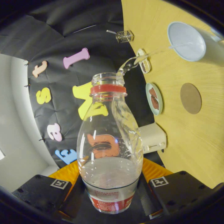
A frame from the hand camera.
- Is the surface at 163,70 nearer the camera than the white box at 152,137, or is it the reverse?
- The surface at 163,70.
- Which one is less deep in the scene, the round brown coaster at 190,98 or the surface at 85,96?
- The round brown coaster at 190,98.
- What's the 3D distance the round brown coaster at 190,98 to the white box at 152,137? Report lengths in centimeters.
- 33.4 cm.
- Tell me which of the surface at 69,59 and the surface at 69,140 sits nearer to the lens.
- The surface at 69,59.
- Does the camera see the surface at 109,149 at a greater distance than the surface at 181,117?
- No.
